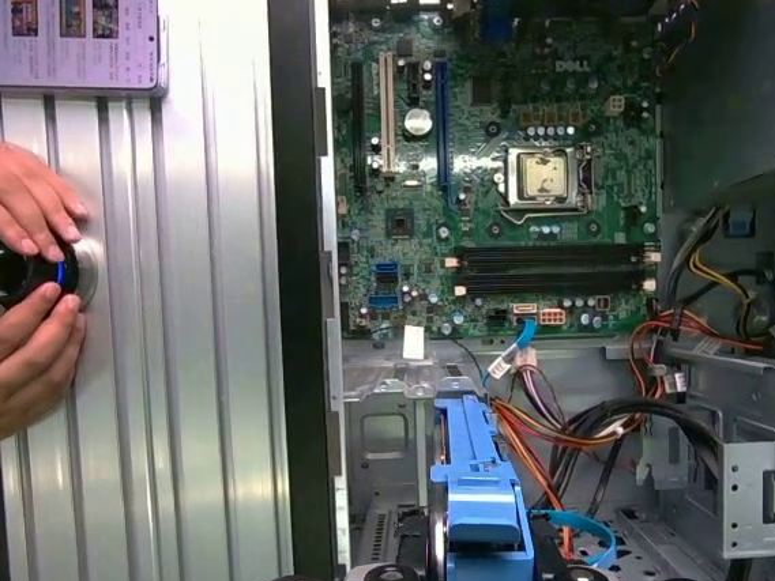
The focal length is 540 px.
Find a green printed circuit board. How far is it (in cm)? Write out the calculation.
Position in the image: (497, 162)
Edges: (493, 44), (497, 335)
Size in the image = sqrt((497 - 493)^2 + (335 - 44)^2) = 291 px
Actual size ≈ 21.7 cm
Distance from the camera = focal length * actual size / size in the image = 540 * 21.7 / 291 = 40.3 cm
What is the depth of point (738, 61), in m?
0.32
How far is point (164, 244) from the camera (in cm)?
41.3
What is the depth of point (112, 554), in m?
0.42
